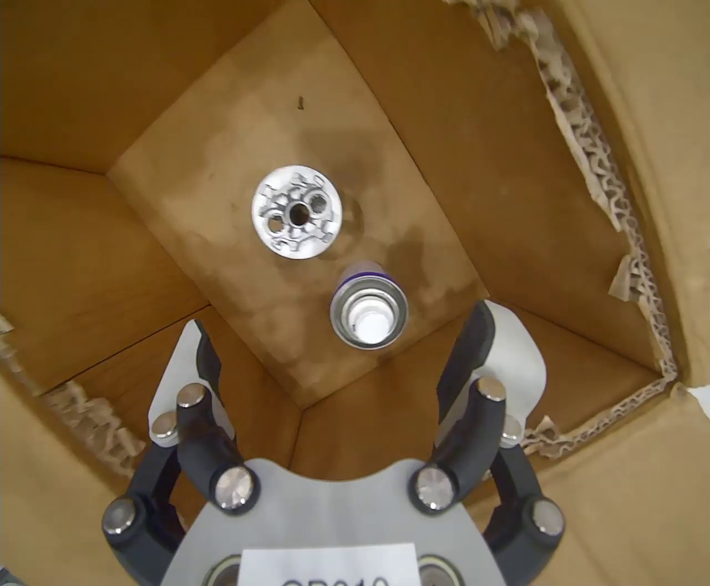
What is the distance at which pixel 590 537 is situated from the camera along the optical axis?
89 millimetres

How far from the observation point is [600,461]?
95mm

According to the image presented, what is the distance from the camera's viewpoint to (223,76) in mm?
203

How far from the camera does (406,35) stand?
120 millimetres

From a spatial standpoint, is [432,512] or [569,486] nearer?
[432,512]

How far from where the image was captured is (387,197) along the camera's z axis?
0.743 ft

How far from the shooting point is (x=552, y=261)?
12.7cm

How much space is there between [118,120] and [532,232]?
280 mm

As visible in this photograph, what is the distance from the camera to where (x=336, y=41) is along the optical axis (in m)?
0.198

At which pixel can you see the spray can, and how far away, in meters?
(368,317), 0.136 meters

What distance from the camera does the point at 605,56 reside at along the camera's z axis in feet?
0.213

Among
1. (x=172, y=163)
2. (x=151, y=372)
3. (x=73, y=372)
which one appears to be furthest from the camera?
(x=172, y=163)

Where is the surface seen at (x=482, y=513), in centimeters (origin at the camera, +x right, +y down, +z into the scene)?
(5.4, 9.0, 10.3)

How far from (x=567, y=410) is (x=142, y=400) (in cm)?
21.9

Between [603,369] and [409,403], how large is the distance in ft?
0.375

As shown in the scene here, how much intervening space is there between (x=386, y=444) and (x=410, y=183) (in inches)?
7.82

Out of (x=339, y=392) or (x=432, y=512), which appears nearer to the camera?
(x=432, y=512)

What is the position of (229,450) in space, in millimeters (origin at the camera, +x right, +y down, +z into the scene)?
(-30, 40, 66)
